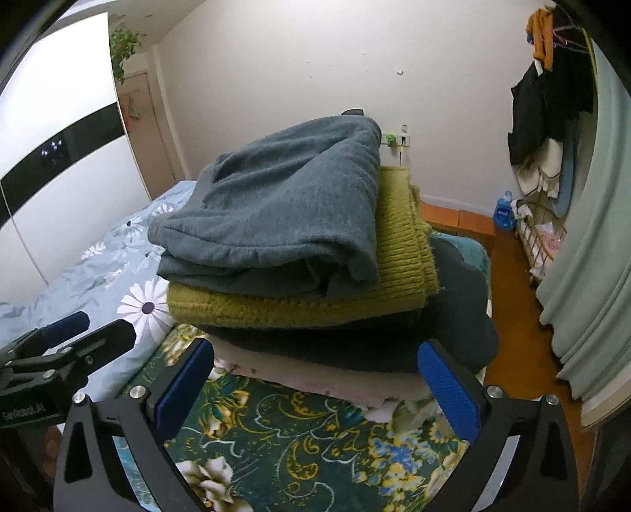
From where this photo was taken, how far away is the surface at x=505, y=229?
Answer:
127.2 cm
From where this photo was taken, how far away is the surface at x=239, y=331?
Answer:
28.1 cm
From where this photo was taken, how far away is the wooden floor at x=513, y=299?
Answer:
91.8 cm
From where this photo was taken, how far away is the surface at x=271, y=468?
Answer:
26.1 cm
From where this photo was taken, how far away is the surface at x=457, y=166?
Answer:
127.7 cm
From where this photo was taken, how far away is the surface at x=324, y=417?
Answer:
31.6 cm
